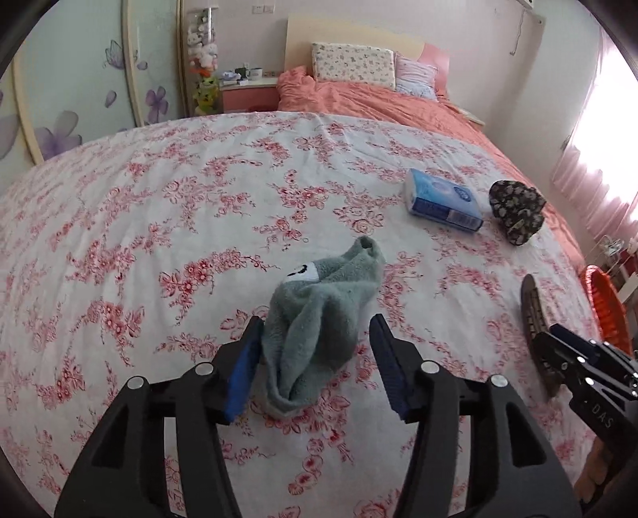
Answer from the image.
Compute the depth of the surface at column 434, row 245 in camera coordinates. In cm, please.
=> 18.4 centimeters
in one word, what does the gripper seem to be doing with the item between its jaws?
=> grasping
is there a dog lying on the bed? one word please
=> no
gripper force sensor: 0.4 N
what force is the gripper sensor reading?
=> the gripper force sensor reads 0.4 N.
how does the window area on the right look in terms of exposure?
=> it's very bright and looks washed out.
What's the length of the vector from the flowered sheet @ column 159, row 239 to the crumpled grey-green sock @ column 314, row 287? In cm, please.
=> 13.2 centimeters
